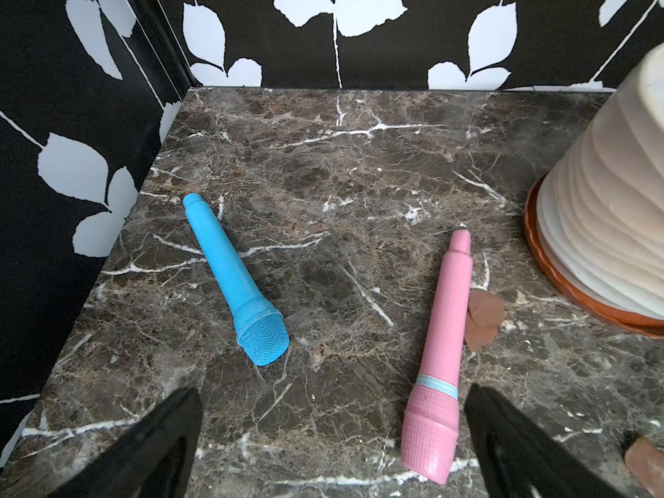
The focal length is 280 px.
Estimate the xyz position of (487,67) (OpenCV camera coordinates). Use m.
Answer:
(0.267, -0.294, 0.472)

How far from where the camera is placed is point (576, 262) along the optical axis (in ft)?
0.922

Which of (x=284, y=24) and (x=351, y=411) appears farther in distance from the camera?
(x=284, y=24)

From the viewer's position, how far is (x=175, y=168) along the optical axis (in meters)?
0.429

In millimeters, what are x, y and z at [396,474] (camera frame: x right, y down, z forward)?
(57, 188, 254)

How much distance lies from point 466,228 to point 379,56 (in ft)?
1.053

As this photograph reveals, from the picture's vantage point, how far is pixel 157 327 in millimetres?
322

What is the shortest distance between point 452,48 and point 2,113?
0.586m

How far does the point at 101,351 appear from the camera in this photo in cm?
31.4

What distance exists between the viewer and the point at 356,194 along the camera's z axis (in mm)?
390

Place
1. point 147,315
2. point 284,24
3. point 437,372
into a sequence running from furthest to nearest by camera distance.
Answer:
point 284,24
point 147,315
point 437,372

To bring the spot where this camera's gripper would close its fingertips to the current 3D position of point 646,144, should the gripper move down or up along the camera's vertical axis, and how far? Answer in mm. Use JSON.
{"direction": "up", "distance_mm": 120}

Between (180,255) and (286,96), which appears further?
(286,96)

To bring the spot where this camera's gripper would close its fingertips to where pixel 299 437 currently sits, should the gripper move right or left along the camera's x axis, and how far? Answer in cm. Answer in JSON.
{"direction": "left", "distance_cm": 3.1}

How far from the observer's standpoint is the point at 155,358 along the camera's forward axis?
12.09 inches

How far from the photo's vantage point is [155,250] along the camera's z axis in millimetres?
366

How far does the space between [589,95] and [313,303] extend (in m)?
0.553

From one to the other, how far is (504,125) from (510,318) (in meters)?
0.293

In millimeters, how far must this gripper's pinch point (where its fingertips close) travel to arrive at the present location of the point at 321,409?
208

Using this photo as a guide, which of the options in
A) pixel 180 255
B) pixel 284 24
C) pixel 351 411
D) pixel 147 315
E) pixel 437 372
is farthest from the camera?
pixel 284 24

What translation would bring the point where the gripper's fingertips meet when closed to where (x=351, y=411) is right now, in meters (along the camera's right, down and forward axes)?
(0.019, 0.101, 0.180)

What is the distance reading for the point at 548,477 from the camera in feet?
0.211

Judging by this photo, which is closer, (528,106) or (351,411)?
(351,411)

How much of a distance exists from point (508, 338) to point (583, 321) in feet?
0.278

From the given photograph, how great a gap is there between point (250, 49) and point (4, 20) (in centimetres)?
29.9

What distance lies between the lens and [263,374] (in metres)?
0.295

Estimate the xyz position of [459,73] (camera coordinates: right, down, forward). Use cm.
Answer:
(22.5, -29.0, 48.5)
